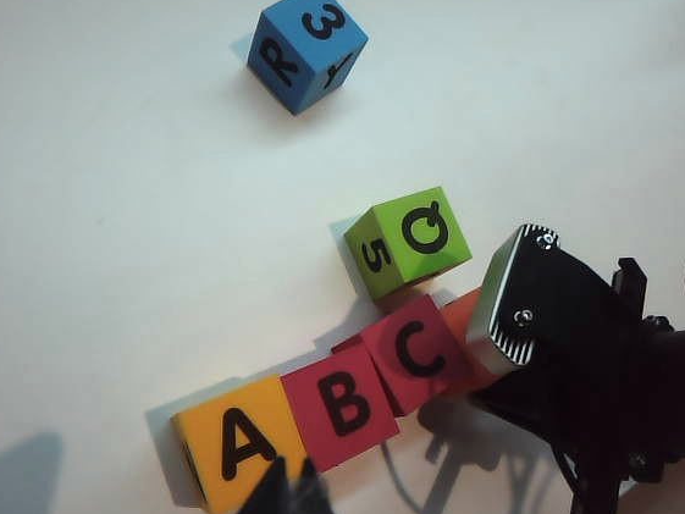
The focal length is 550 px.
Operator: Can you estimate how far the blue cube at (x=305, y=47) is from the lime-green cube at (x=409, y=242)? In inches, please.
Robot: around 5.4 in
